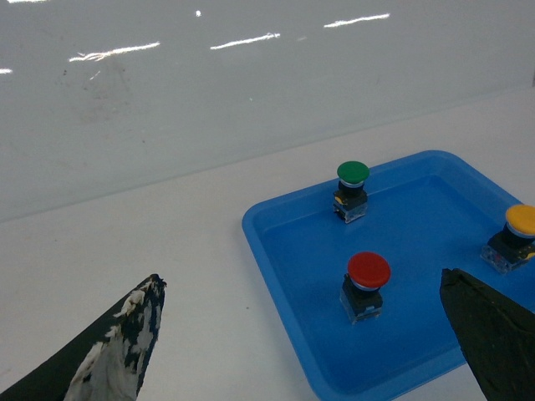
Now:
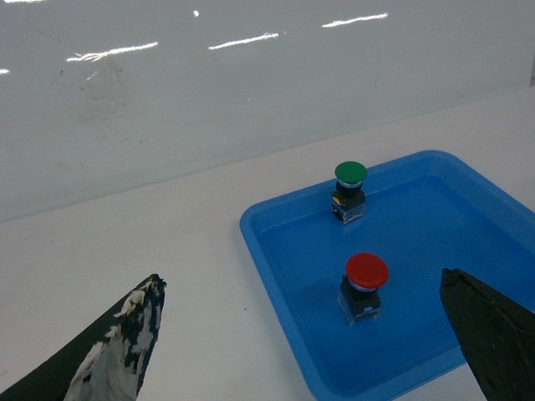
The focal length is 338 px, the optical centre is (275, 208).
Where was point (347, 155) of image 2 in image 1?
[349, 155]
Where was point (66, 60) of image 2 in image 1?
[69, 60]
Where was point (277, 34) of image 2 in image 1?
[279, 34]
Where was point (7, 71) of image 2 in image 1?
[10, 70]
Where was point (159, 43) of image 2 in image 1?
[161, 43]
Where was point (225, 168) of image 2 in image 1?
[227, 167]
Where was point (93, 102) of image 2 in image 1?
[96, 101]
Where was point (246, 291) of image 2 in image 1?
[248, 291]
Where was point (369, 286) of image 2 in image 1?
[371, 285]
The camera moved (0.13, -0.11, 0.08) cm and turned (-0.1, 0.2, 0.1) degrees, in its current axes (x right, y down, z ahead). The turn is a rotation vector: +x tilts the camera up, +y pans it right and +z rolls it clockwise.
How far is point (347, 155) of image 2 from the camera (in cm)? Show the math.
In image 1: (349, 155)
Lens distortion: small
Without the rotation = (349, 155) rotated by (0.1, -0.2, -0.1) degrees = (348, 154)
Parallax in x = 348 - 347 = 1 px, too small to triangulate
Estimated depth ≈ 55.2 cm
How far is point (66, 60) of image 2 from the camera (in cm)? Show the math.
In image 1: (69, 60)
Lens distortion: small
Without the rotation = (69, 60) rotated by (0.1, -0.2, -0.1) degrees = (67, 59)
Parallax in x = 67 - 66 = 1 px, too small to triangulate
Estimated depth ≈ 45.6 cm
